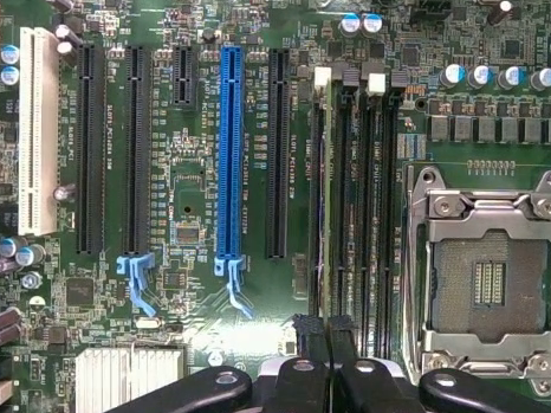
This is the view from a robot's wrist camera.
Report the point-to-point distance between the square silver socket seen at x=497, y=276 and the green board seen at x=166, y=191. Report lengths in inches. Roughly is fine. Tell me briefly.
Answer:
About 6 inches.
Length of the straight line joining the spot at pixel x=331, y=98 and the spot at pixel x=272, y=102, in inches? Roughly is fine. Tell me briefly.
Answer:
Estimated: 1 inch.
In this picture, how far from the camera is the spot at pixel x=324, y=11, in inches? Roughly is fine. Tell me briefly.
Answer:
Close to 8 inches.
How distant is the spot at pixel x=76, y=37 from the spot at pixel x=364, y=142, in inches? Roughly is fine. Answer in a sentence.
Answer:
It comes to 5 inches.
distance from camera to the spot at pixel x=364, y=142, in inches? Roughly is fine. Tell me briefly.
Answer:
About 8 inches from the camera.
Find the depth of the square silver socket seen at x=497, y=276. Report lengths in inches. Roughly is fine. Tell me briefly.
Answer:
Approximately 8 inches.
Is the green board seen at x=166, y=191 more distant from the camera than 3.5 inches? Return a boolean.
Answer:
True
